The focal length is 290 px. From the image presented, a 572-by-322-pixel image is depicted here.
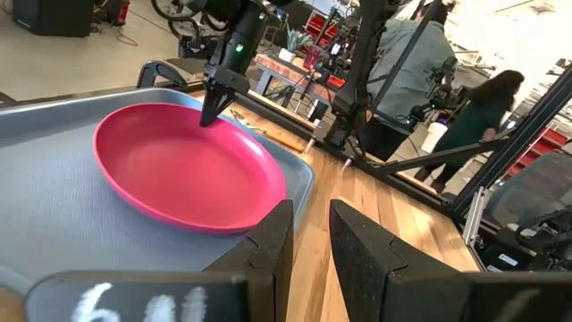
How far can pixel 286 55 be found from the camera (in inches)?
78.00

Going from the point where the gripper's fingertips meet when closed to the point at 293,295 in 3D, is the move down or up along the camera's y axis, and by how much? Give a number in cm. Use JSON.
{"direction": "down", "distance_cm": 12.6}

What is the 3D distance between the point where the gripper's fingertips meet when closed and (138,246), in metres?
0.24

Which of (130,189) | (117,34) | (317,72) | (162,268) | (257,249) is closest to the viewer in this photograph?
(257,249)

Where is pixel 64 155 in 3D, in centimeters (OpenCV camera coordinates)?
(-26.1, -1.0, 33.5)

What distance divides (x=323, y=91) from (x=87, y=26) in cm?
267.8

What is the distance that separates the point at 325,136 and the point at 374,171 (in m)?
0.16

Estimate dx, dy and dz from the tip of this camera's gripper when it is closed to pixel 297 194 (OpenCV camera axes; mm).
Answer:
(6, 34, 387)

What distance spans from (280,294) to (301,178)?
19.36 inches

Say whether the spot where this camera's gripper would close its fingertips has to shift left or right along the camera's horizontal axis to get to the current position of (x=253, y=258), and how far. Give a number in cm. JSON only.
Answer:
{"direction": "left", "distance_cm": 1.8}

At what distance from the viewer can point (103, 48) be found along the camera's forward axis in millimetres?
2961

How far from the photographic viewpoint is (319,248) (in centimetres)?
40.8

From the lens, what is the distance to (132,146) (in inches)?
15.33

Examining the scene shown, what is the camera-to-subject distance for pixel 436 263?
6.1 cm

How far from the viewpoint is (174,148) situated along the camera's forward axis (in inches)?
17.14

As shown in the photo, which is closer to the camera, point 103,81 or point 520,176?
point 520,176

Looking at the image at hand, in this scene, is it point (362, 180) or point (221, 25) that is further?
point (362, 180)

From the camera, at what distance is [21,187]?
277 mm

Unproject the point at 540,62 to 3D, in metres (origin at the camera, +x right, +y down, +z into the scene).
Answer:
(3.363, -1.347, 3.818)

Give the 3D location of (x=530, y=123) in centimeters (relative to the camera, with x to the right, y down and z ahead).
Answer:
(56.1, -9.1, 66.2)

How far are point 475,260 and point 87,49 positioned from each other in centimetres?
342.9

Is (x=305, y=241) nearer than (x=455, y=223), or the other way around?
(x=305, y=241)

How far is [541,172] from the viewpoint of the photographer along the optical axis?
2084 mm

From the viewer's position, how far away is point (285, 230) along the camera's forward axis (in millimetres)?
78

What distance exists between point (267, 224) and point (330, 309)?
0.940 feet

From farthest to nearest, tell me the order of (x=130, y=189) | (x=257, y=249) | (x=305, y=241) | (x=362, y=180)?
(x=362, y=180) > (x=305, y=241) > (x=130, y=189) > (x=257, y=249)

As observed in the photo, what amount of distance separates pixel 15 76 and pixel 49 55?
0.56 meters
